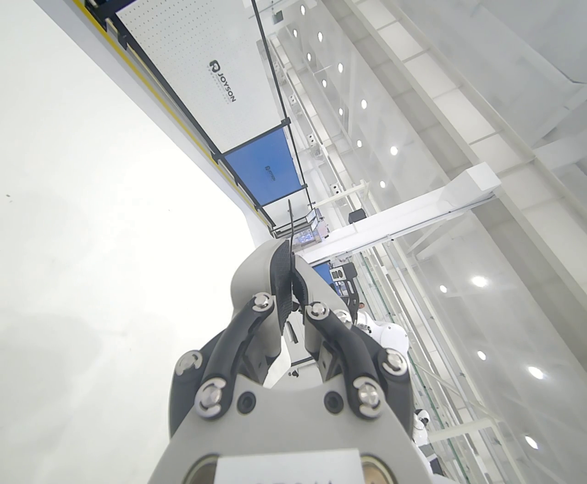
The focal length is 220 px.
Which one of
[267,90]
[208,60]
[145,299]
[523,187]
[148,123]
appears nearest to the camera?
[145,299]

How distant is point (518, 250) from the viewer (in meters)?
2.93

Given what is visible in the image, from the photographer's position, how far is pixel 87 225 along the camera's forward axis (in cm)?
21.7

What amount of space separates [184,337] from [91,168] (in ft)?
0.79

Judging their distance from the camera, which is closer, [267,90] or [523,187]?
[267,90]

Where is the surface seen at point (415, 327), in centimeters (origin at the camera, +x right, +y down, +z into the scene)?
(322.0, 186.3, 531.1)

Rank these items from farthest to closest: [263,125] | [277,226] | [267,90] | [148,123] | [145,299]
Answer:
[277,226]
[263,125]
[267,90]
[148,123]
[145,299]

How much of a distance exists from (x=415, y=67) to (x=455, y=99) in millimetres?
891

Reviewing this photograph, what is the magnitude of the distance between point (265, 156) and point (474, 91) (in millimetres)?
3200

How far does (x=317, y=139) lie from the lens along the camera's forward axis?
5936mm

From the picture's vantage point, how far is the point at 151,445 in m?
0.19

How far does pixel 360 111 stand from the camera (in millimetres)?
5143

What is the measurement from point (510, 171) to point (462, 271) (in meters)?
1.93

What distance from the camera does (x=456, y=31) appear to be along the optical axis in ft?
9.27

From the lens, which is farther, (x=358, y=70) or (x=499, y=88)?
(x=358, y=70)

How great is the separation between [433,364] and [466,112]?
17.481 feet

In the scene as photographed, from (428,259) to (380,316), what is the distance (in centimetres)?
193.2

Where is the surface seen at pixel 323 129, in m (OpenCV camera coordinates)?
(1.019, -3.802, 6.201)

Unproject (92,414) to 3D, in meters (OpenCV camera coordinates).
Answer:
(-0.158, 0.127, 0.159)

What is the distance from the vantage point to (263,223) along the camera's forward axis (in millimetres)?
4132

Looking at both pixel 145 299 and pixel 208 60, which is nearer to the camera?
pixel 145 299

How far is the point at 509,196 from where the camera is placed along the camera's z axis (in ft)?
9.00

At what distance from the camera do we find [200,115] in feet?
6.93
